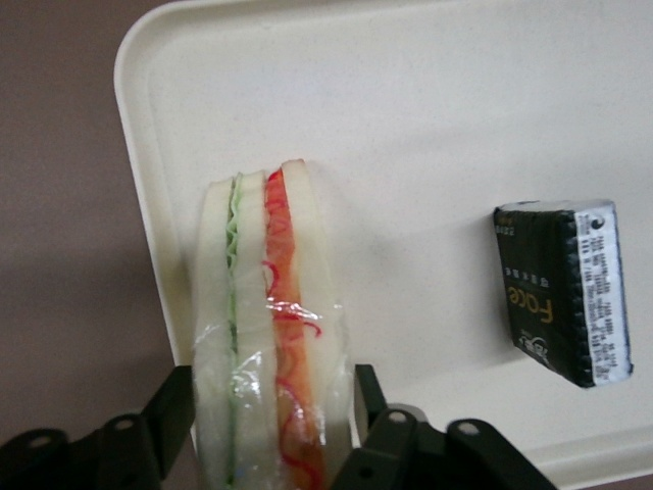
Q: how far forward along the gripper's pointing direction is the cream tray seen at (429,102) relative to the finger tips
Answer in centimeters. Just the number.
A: 4.9
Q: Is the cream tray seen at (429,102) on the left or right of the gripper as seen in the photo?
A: right
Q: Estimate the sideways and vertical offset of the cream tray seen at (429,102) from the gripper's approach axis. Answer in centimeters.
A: right by 6.1 / up by 11.8
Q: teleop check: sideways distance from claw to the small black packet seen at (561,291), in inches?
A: right by 4.1
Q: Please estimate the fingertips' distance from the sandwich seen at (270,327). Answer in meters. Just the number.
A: 0.038
